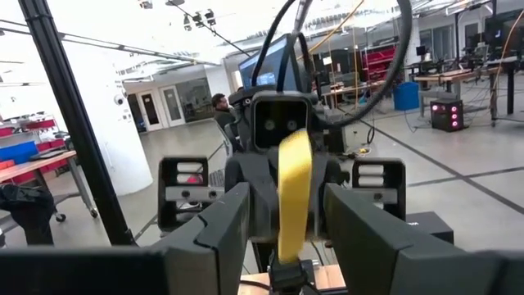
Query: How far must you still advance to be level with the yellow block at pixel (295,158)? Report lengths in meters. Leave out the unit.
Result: 0.007
